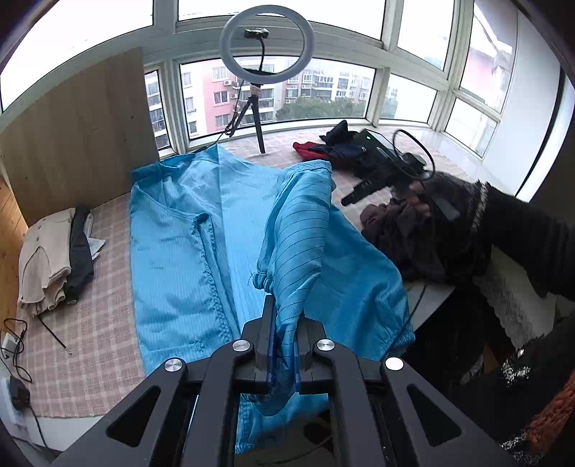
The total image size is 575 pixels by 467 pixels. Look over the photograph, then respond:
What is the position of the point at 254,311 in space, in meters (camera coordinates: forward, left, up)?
(0.313, 0.043, -0.100)

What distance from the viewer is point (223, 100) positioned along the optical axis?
1.958 feet

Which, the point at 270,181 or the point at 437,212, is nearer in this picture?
the point at 437,212

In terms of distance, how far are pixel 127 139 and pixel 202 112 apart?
10.92 inches

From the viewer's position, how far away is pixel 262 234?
1.308ft

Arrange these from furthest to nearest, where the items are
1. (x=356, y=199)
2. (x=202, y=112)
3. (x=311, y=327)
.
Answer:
(x=202, y=112)
(x=356, y=199)
(x=311, y=327)

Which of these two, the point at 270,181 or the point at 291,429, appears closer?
the point at 291,429

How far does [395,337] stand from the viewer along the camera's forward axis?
0.935 ft

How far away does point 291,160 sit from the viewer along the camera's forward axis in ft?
1.987

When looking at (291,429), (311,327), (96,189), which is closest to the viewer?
(311,327)

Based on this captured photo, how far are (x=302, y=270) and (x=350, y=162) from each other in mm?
535

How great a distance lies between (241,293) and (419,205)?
32.0cm

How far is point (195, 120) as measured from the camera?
1.992 ft

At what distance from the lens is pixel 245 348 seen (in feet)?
0.238

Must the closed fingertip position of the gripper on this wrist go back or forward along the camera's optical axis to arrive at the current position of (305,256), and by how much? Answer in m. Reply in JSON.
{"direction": "back", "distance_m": 0.029}

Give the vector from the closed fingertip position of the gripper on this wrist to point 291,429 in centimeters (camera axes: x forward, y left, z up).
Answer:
(8.6, -1.1, -21.2)

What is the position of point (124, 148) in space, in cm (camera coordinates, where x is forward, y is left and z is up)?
(42.7, 41.3, 24.5)

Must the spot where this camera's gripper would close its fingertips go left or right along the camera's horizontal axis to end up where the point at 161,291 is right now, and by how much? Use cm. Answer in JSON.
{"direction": "left", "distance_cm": 20.4}

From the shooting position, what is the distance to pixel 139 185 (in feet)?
1.530

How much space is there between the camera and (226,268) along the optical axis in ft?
1.210

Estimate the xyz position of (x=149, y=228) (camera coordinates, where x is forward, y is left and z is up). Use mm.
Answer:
(403, 283, 31)

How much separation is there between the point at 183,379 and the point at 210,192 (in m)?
0.460

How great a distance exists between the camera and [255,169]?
0.532m

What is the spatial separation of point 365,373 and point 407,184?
12.15 inches

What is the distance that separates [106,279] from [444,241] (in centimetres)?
65.8

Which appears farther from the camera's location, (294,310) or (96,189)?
(96,189)

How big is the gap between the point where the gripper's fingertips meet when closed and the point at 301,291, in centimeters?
3.7
